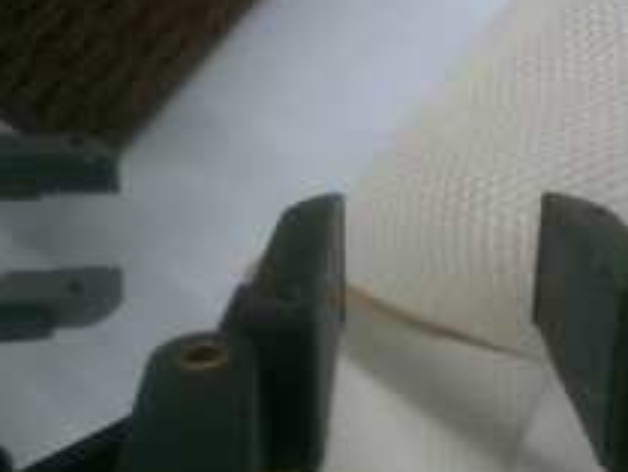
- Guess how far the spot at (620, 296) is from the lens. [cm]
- About 6.9 centimeters.
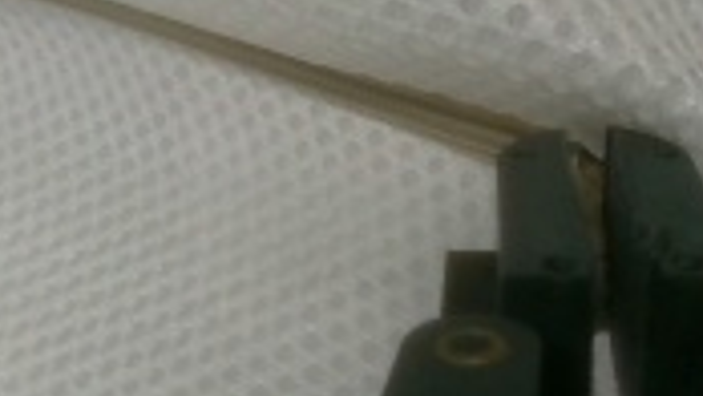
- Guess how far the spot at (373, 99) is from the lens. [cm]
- About 11.0 centimeters.
